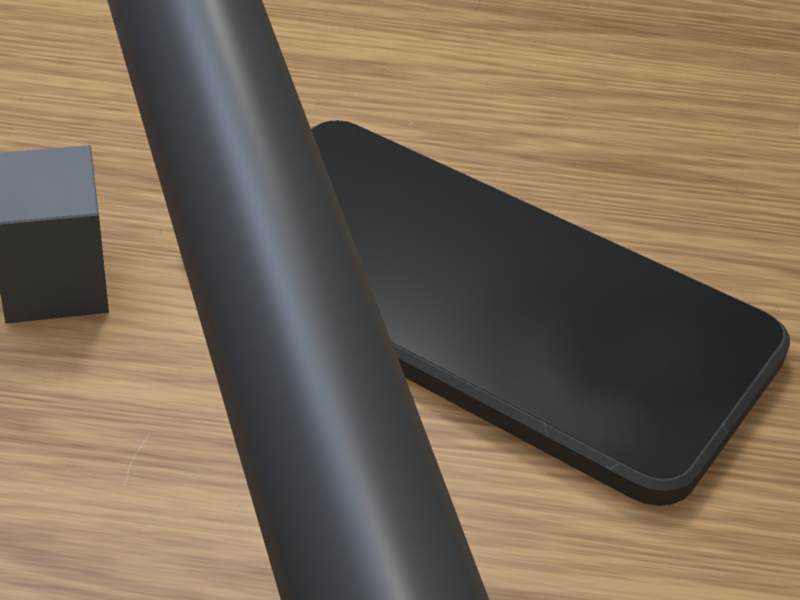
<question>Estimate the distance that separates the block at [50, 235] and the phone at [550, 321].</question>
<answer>approximately 117 mm</answer>
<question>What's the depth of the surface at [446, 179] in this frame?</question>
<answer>approximately 378 mm</answer>
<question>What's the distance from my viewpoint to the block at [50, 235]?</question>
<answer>approximately 325 mm</answer>
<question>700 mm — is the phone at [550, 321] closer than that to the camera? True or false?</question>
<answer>true</answer>
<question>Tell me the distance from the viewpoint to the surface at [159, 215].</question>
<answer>approximately 373 mm</answer>
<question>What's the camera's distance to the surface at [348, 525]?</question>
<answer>approximately 153 mm</answer>
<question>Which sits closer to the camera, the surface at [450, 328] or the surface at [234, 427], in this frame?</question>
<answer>the surface at [234, 427]</answer>
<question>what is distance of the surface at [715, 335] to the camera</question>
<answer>approximately 340 mm</answer>
